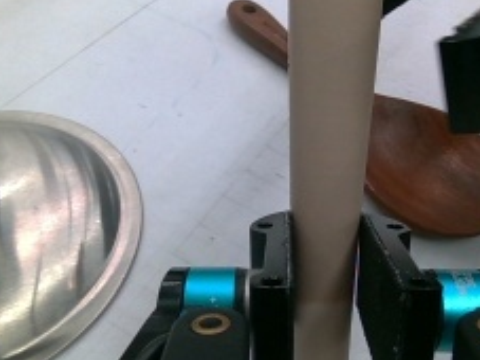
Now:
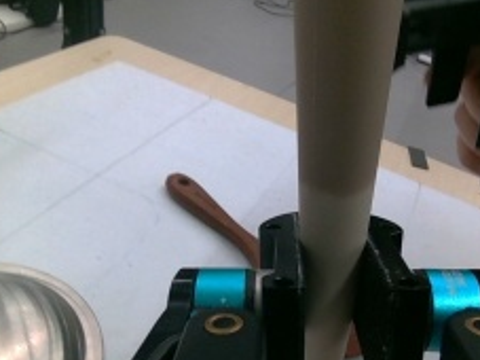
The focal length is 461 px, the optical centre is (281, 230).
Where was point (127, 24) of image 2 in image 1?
out of view
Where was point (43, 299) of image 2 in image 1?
[77, 153]
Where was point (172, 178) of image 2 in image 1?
[235, 6]
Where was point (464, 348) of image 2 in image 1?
on the gripper
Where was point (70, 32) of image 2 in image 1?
out of view
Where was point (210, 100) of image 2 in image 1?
out of view
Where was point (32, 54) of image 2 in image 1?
out of view
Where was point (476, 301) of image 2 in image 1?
on the gripper
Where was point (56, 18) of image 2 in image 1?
out of view
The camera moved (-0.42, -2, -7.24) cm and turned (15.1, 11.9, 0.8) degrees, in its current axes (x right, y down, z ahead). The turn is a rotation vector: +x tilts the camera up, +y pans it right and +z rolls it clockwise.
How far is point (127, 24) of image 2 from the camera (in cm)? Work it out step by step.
In image 1: out of view, so can't triangulate
Depth by eye ≈ 228.1 cm
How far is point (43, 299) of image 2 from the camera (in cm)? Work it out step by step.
In image 1: (77, 153)
Lens distortion: small
Without the rotation = (77, 153) rotated by (-15.1, -11.9, -0.8) degrees = (-49, 278)
Parallax in x = -49 - 43 = -92 px
Pixels from centre = -49 - 281 = -330 px
Depth = (focal length · move right - pixels from centre · move ahead) / parallax = (461 · (-0.42) - (-330) · (-7.24)) / (-92) = (-193.62 - 2389.2) / (-92) = -2582.82 / (-92) = 28.1 cm
